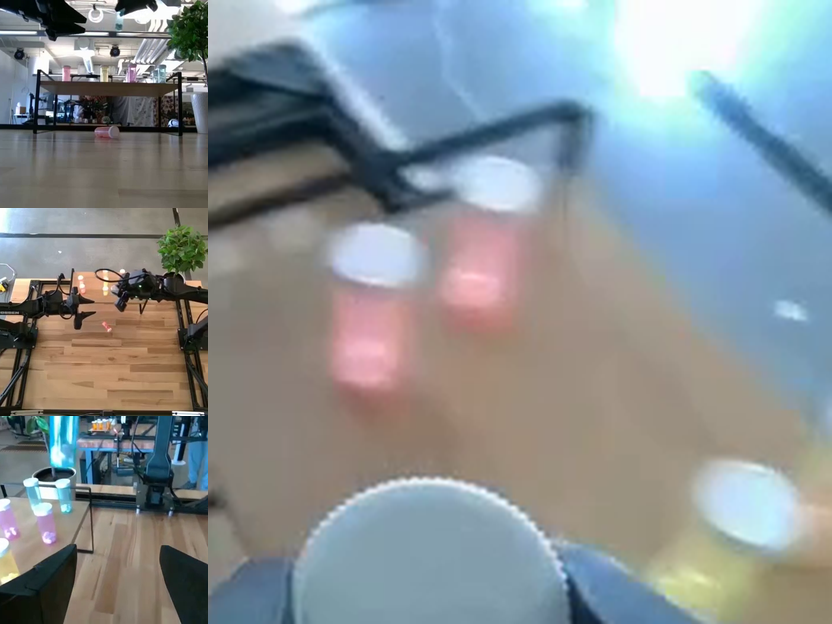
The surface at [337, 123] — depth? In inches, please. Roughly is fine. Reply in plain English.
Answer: Somewhere near 26 inches.
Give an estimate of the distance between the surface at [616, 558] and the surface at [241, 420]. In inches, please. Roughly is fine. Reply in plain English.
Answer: It's about 5 inches.
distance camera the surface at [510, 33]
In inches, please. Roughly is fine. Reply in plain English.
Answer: Estimated at 91 inches.
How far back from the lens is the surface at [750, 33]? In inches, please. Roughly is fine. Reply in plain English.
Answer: Somewhere near 97 inches.
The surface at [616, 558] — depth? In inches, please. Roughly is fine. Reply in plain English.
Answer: 13 inches.
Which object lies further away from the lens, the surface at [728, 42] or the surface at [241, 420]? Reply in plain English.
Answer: My answer is the surface at [728, 42].
